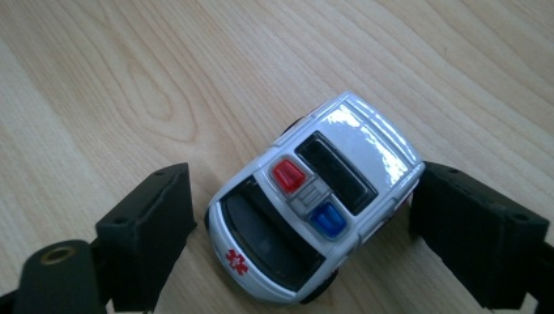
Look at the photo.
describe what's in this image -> A white toy emergency vehicle with red and blue roof lights sits between two black gripper fingers above a light wood-grain surface.
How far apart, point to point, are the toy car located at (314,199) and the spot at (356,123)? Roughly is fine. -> 0.02 m.
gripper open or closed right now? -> The gripper is open, with its two black fingers apart on either side of an object.
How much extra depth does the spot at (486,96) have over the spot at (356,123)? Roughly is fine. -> 0.04 m.
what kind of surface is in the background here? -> It's a light wood-grain surface, like a tabletop.
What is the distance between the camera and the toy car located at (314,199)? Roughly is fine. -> 0.06 m.
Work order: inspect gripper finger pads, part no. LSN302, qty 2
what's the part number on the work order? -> The part number is LSN302.
